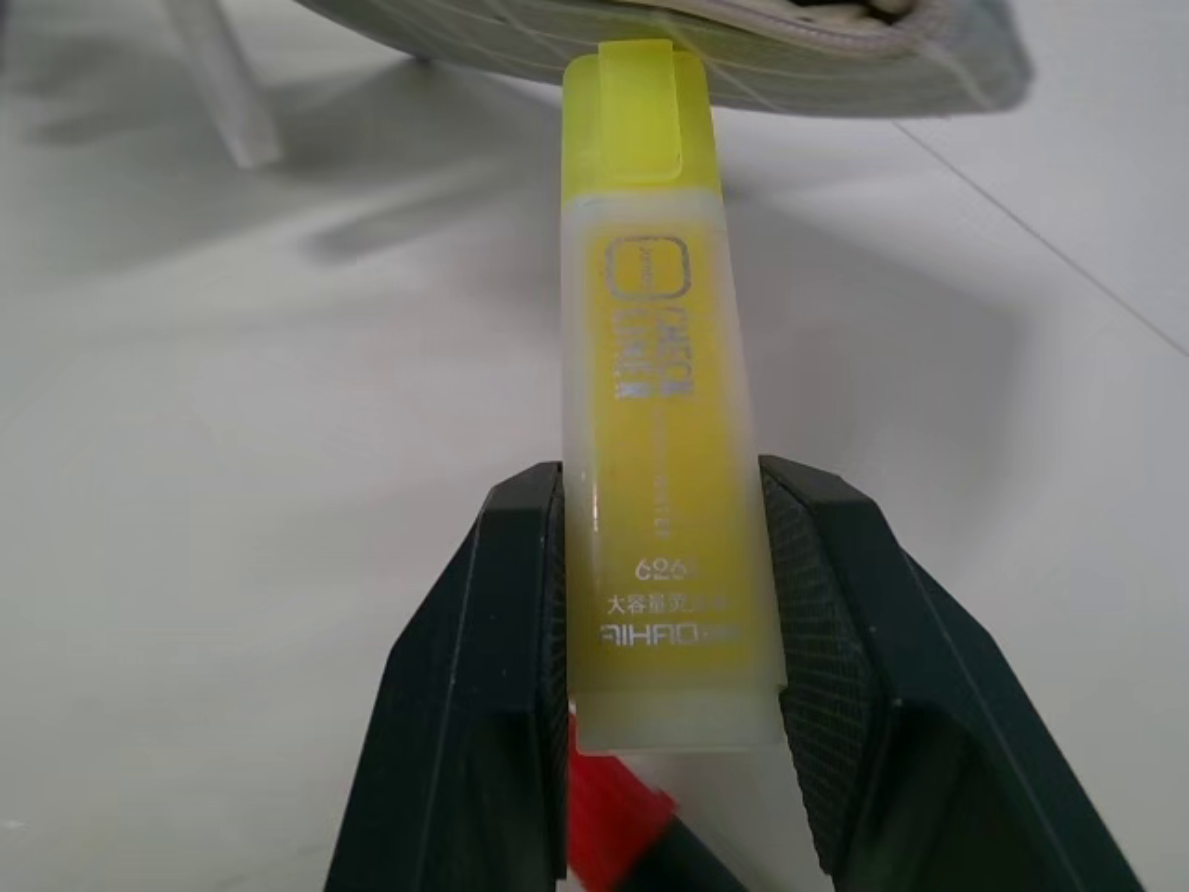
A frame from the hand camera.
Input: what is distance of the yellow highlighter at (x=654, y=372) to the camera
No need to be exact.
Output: Maybe 9 cm.
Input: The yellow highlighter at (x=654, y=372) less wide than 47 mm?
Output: Yes
